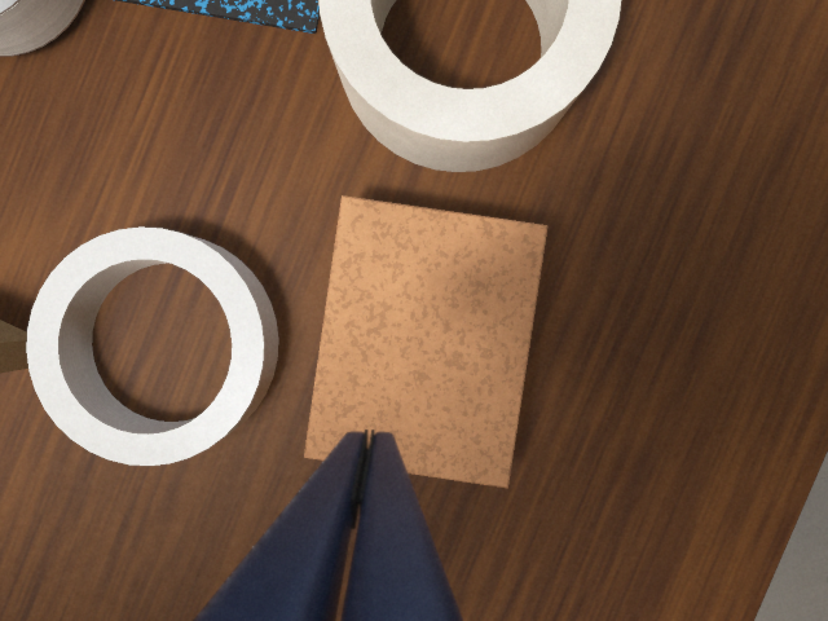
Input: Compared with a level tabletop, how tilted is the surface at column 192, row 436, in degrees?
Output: 0
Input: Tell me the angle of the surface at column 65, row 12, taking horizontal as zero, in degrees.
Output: 90
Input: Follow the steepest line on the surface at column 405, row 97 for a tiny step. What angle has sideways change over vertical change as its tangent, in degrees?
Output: 90
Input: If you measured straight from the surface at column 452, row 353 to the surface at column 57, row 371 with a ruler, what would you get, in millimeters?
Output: 171
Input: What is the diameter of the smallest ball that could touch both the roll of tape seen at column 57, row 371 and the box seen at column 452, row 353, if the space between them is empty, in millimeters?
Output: 24
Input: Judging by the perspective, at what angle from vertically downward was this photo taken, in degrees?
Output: 1
